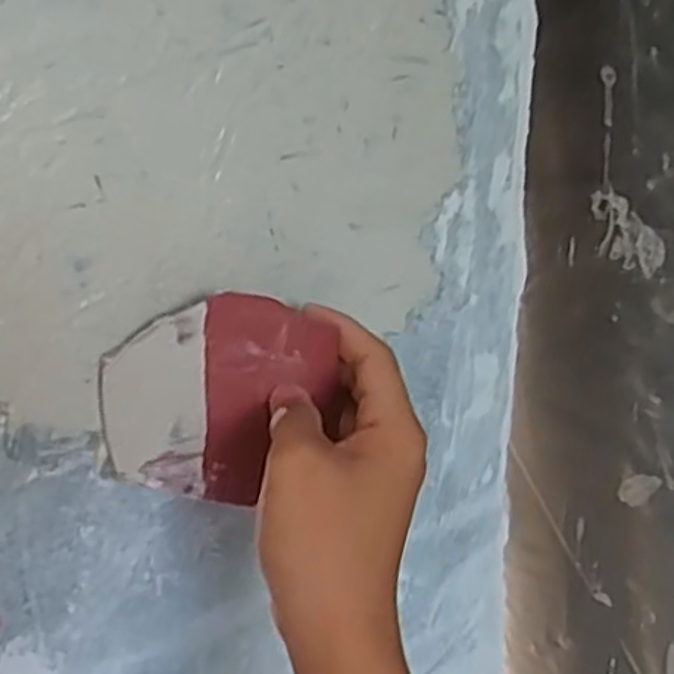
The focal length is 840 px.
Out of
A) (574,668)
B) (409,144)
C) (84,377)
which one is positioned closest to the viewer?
(84,377)

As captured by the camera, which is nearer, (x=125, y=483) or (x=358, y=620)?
(x=358, y=620)

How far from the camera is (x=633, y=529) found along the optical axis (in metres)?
0.575

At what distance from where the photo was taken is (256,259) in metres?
0.380

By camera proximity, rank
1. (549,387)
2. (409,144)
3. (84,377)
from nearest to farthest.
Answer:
(84,377)
(409,144)
(549,387)

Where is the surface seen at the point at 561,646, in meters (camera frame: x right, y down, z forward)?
(0.174, 0.240, 0.668)

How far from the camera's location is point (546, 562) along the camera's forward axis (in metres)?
0.645

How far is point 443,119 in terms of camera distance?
0.419m

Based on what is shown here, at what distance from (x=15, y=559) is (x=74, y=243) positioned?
0.135m

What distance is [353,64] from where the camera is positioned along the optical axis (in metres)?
0.379

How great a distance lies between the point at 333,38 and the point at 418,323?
0.511 feet

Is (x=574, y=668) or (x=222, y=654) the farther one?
(x=574, y=668)

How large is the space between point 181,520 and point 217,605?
0.182 feet

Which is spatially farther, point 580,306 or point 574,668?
point 574,668

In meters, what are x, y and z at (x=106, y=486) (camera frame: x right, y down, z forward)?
(-0.100, 0.065, 0.368)

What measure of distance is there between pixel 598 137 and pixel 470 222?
10.1 cm

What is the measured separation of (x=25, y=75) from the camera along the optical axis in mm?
300

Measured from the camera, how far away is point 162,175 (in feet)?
1.122

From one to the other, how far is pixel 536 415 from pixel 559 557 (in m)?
0.114

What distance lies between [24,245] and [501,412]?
0.992 feet

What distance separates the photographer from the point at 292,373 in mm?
370

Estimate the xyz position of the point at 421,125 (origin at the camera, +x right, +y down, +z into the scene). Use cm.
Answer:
(4.2, -10.4, 41.0)

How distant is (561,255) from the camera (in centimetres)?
53.1
